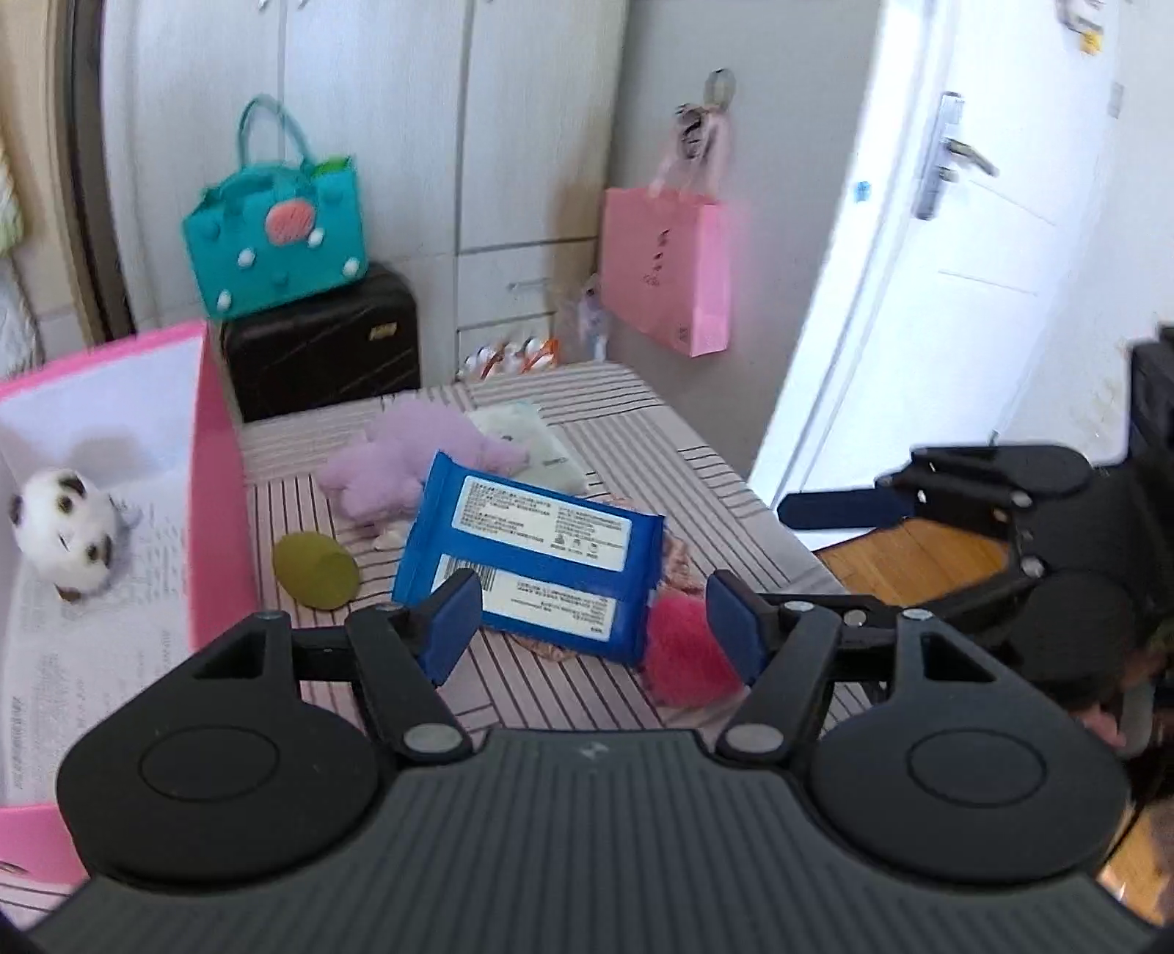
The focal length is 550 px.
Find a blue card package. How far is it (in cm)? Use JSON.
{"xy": [569, 571], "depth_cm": 26.8}
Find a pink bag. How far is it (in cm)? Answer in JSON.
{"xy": [666, 249], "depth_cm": 89.1}
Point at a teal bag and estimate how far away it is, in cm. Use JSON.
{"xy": [271, 236], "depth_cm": 68.5}
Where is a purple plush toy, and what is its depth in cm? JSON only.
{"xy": [376, 475], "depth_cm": 28.1}
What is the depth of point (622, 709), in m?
0.247
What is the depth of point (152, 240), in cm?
69.7
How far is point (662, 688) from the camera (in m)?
0.239
